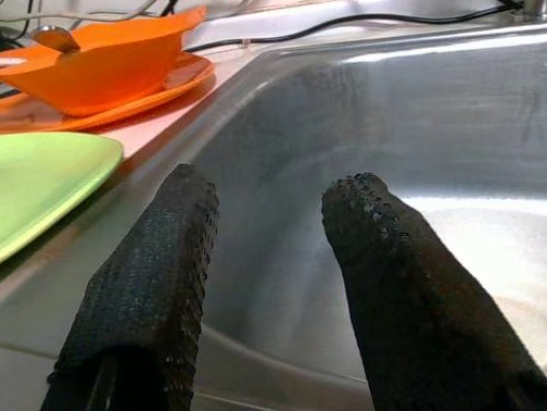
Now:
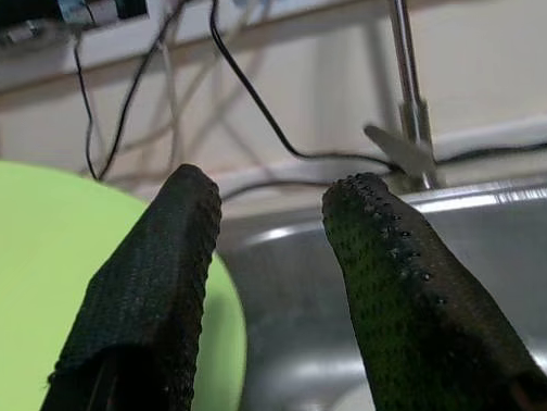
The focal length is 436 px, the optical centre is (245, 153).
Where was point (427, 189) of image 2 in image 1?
[544, 21]
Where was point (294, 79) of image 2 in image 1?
out of view
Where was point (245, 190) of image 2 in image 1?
[326, 25]
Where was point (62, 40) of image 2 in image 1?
out of view
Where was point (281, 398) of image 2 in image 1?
hidden
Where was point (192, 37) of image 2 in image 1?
out of view
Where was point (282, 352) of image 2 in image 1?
hidden
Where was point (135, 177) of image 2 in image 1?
[210, 6]
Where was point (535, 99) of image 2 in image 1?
out of view
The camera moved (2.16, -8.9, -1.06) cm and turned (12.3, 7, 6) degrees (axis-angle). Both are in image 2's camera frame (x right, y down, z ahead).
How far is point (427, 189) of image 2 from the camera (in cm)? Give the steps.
In image 1: (544, 21)
Lens distortion: small
Corrected for the turn = (544, 21) rotated by (-12.3, -7, -6) degrees = (452, 100)
Parallax in y = 100 - 189 = -89 px
Pixels from centre = 100 - 153 = -53 px
Depth = (focal length * move down - pixels from centre * move ahead) / parallax = (436 * (-8.9) - (-53) * (-1.06)) / (-89) = (-3880.4 - 56.18) / (-89) = -3936.58 / (-89) = 44.2 cm
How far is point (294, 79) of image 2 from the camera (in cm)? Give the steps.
In image 1: out of view, so can't triangulate
Depth ≈ 50.6 cm
